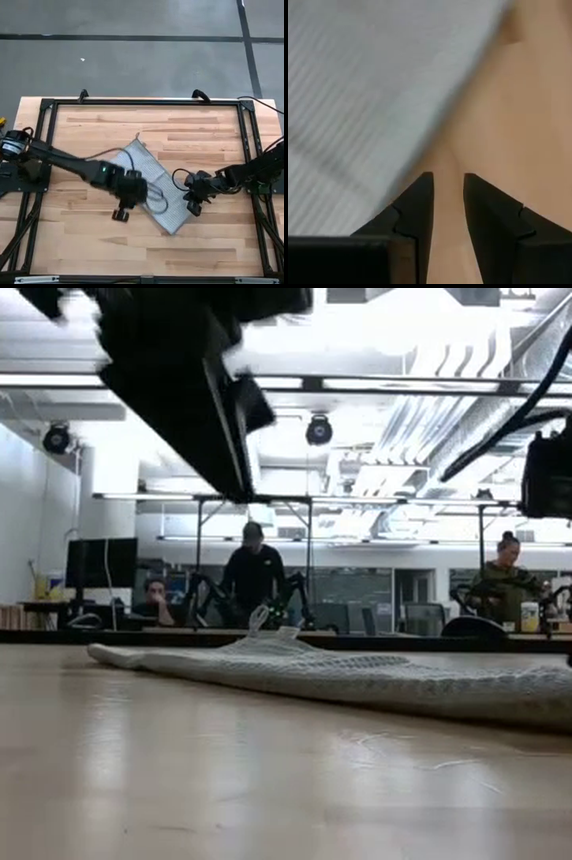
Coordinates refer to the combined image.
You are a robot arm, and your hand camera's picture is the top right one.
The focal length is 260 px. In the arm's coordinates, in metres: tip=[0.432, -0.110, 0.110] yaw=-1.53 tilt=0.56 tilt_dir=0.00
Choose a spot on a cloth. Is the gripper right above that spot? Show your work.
Cloth: at (331, 103)
Spot straight below the gripper: (437, 194)
Offset right in the image ≈ -0.083 m
Offset up in the image ≈ 0.069 m
Image right, in the arm's axes = (cos(yaw), sin(yaw)) = (cos(-1.53), sin(-1.53)) = (0.041, -0.999)
Image up, in the arm's axes = (-sin(yaw), cos(yaw)) = (0.999, 0.041)
Move = offset right × image right + offset up × image up = -0.083 × (0.041, -0.999) + 0.069 × (0.999, 0.041) = (0.066, 0.086) m
Goal = tip + move = (0.432, -0.110) + (0.066, 0.086) = (0.498, -0.024) m
Distance to move = √(0.066² + 0.086²) = 0.108 m
Lined up (within 0.02 m)? 0.108 ≥ 0.02, so no
